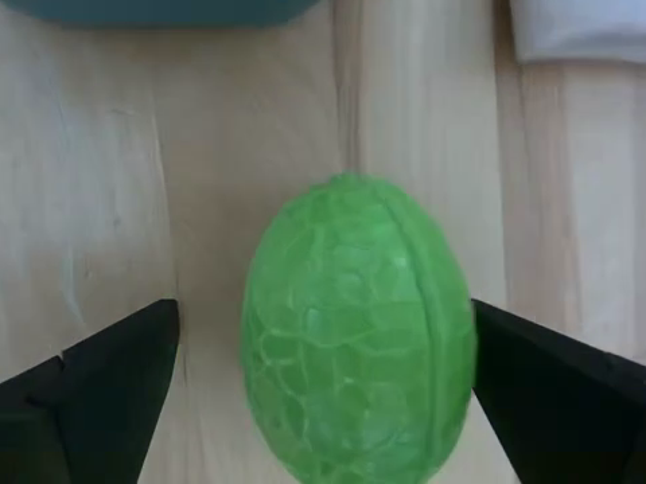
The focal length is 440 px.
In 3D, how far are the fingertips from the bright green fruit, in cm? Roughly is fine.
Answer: Approximately 3 cm.
